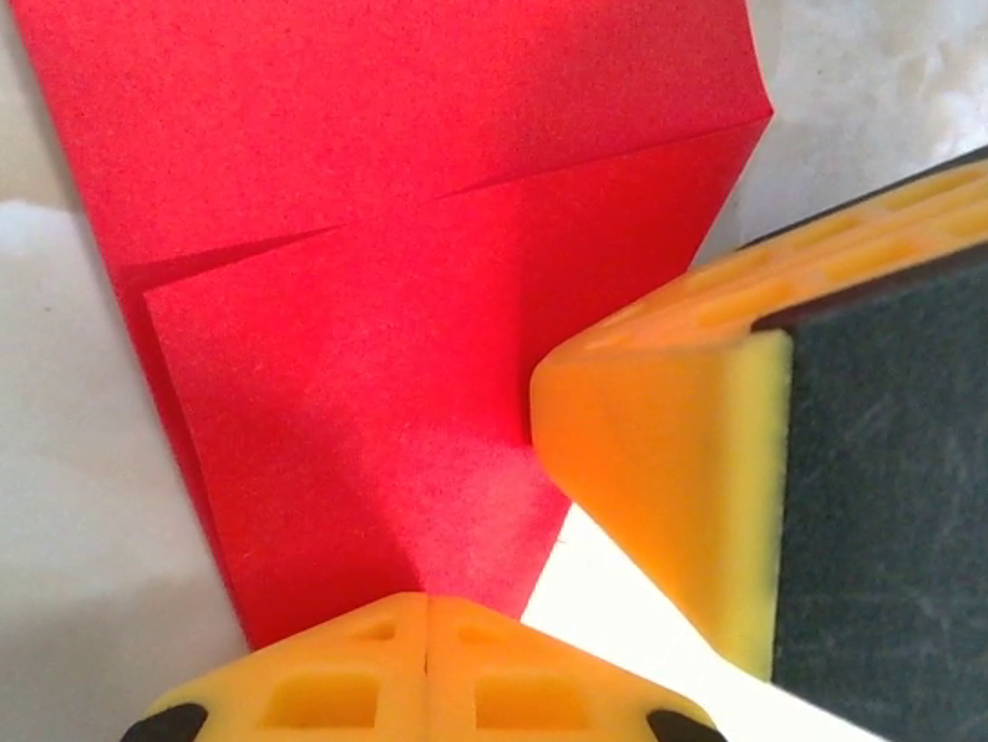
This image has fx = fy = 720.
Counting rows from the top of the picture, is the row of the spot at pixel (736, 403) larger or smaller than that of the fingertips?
smaller
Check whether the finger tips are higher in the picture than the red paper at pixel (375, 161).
no
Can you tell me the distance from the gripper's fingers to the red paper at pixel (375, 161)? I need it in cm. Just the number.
6.0
